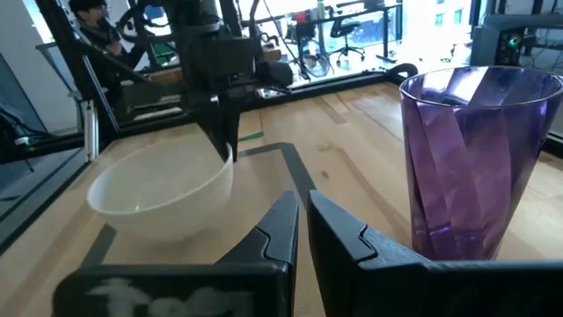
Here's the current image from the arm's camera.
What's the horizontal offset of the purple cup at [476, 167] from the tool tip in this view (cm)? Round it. Roughly 11 cm right for the purple cup at [476, 167].
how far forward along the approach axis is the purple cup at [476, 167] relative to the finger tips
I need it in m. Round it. I'd say 0.06 m.
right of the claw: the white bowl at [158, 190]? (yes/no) No.
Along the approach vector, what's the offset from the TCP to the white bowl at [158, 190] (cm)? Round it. I'd say 22 cm.
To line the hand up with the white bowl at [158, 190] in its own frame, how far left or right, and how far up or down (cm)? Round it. To line the gripper up with the white bowl at [158, 190] in its own frame, it should move 16 cm left and 11 cm down.
